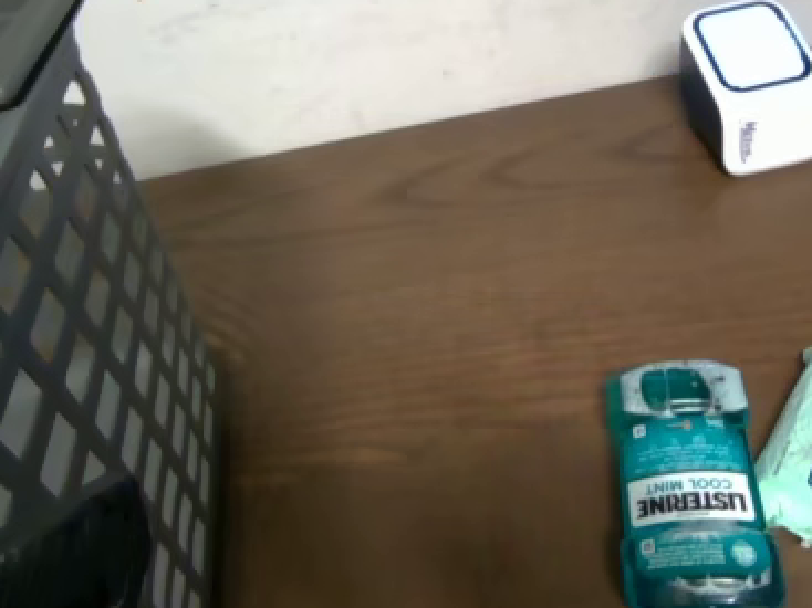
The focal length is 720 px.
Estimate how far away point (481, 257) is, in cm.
53.4
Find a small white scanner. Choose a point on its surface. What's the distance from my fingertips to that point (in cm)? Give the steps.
Where the fingertips would meet: pixel (476, 516), depth ≈ 9.5 cm
Small white scanner: pixel (755, 87), depth ≈ 52.9 cm
Ahead = object depth − fingertip depth = 52.9 − 9.5 = 43.4 cm
Right of the fingertips ≈ 20.2 cm
Down from the fingertips ≈ -16.3 cm
Total distance = √(ahead² + right² + down²) = √(43.4² + 20.2² + (-16.3)²) = 50.6 cm
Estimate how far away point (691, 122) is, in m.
0.612
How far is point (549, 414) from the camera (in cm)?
43.0
